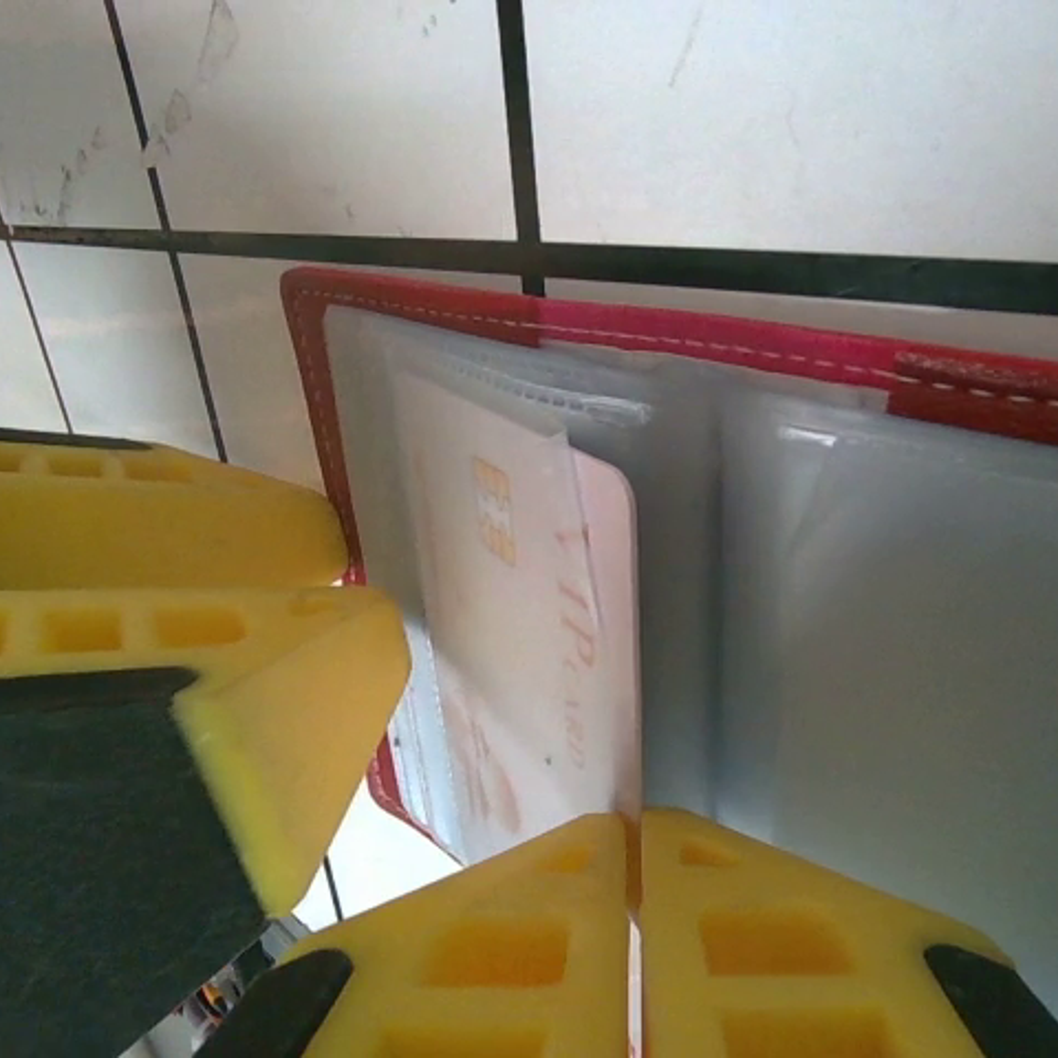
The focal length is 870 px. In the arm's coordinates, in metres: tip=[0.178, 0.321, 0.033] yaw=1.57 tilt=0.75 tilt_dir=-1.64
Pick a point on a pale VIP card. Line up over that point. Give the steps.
Pale VIP card: pixel (538, 640)
Going straight down, the gripper lands at: (697, 807)
Offset right in the image ≈ -0.018 m
Offset up in the image ≈ 0.018 m
Image right, in the arm's axes = (cos(yaw), sin(yaw)) = (cos(1.57), sin(1.57)) = (0.001, 1.000)
Image up, in the arm's axes = (-sin(yaw), cos(yaw)) = (-1.000, 0.001)
Move = offset right * image right + offset up * image up = -0.018 * (0.001, 1.000) + 0.018 * (-1.000, 0.001) = (-0.018, -0.018) m
Goal = tip + move = (0.178, 0.321) + (-0.018, -0.018) = (0.160, 0.303) m
Length of the move = sqrt((-0.018)^2 + (-0.018)^2) = 0.025 m
Lined up before the move (within 0.02 m)? 0.025 >= 0.02, so no
